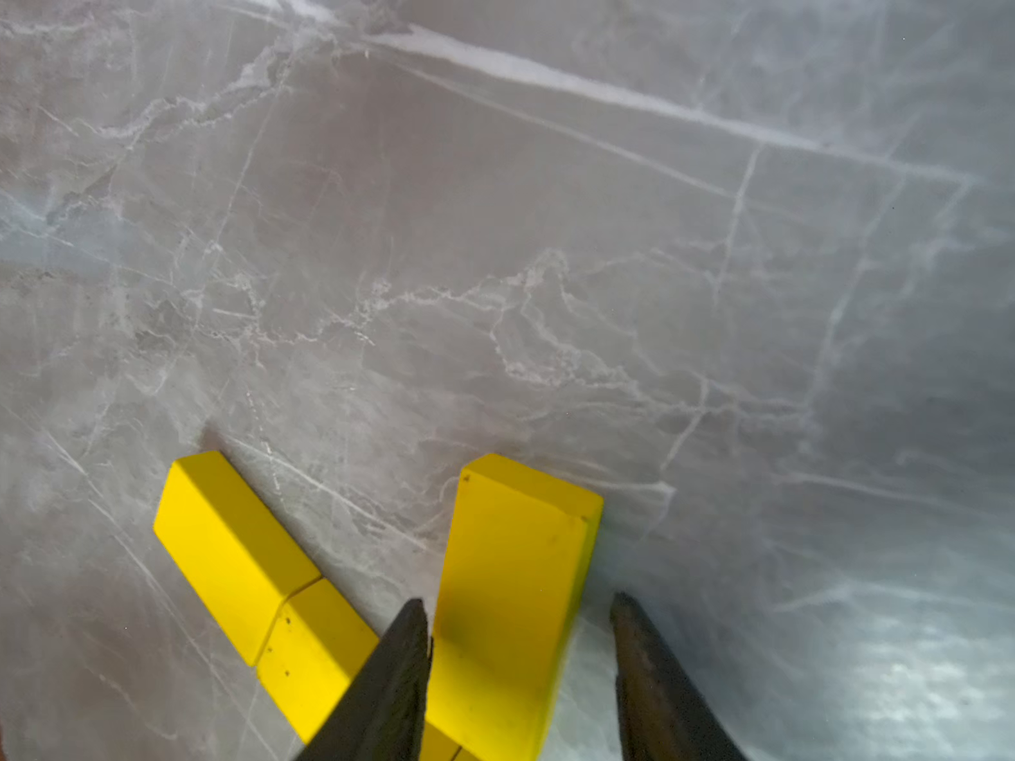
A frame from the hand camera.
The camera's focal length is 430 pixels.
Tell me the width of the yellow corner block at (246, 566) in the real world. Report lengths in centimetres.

It measures about 4 centimetres.

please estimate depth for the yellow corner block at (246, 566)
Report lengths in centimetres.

I'd estimate 13 centimetres.

